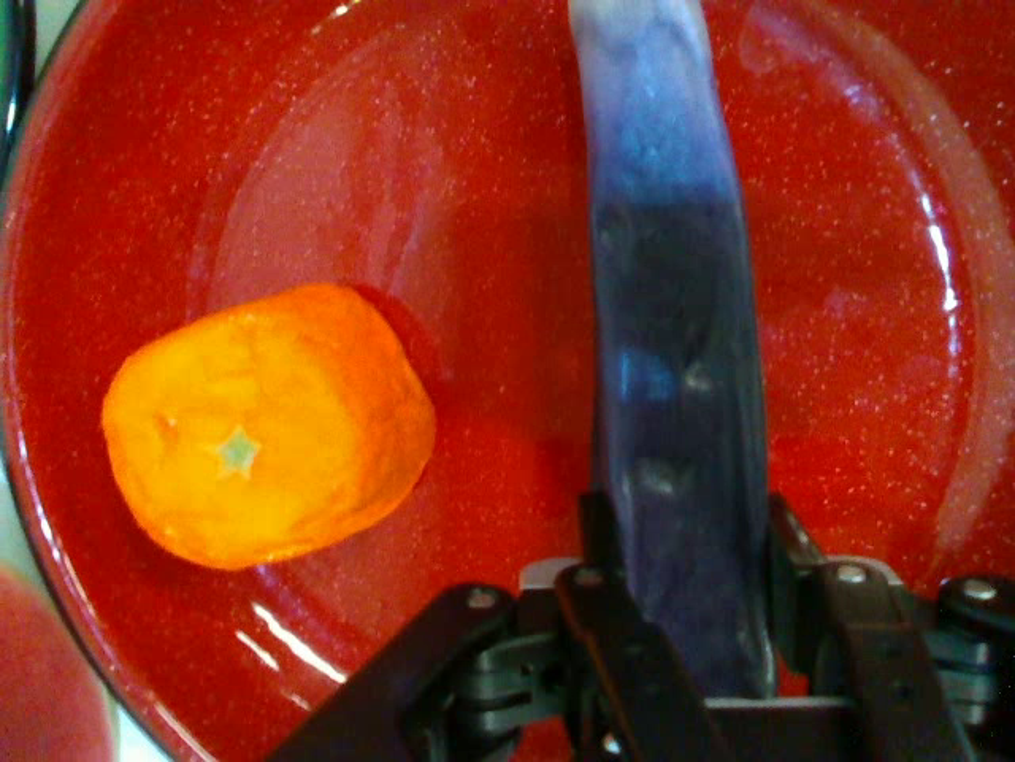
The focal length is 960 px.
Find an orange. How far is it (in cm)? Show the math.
Pixel: (270, 427)
Endpoints: (123, 497), (410, 365)
Span in the image = sqrt((410 - 123)^2 + (497 - 365)^2) = 316 px
True span: about 6.6 cm
Distance = focal length * true span / span in the image = 960 * 6.6 / 316 = 20.1 cm
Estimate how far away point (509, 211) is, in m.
0.223
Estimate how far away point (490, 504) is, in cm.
23.2
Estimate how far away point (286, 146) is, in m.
0.225
